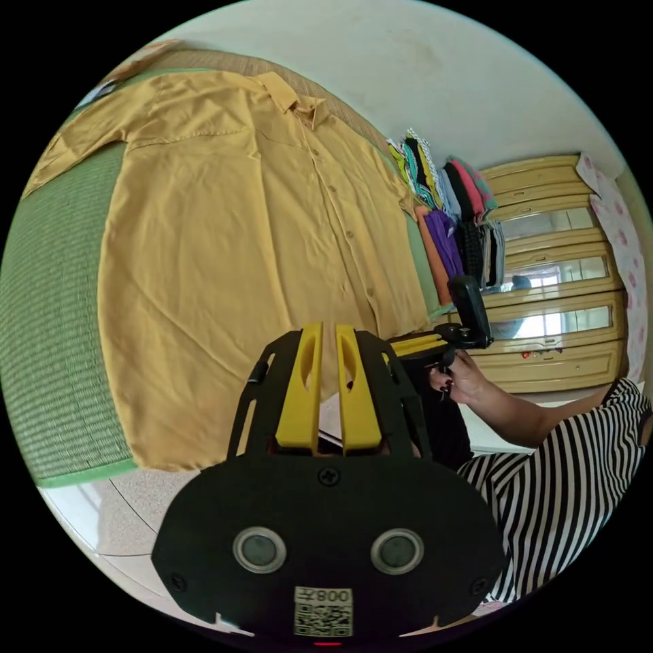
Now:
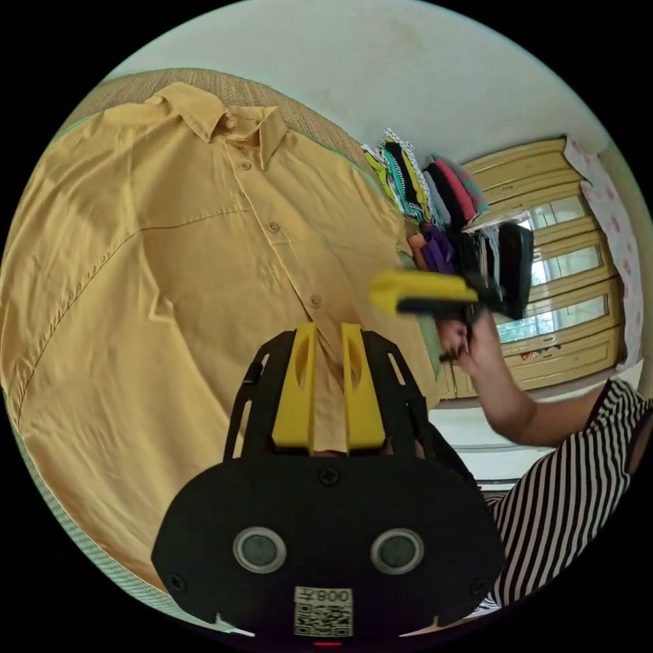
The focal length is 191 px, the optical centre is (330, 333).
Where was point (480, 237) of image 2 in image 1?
[485, 227]
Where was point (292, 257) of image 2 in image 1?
[325, 168]
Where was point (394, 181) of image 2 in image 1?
[409, 168]
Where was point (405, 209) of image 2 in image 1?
[417, 190]
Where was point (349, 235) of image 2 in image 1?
[363, 178]
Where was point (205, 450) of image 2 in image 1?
[258, 205]
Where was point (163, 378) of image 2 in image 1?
[254, 171]
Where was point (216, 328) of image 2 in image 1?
[283, 170]
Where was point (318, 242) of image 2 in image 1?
[341, 170]
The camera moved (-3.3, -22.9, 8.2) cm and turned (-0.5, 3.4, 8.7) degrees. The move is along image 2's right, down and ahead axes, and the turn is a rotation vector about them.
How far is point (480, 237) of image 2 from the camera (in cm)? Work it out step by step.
Same point in image 1: (485, 227)
Lens distortion: too large to triangulate
Estimated depth ≈ 70.1 cm
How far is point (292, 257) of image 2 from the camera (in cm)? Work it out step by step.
Same point in image 1: (325, 168)
Lens distortion: too large to triangulate
Estimated depth ≈ 19.7 cm
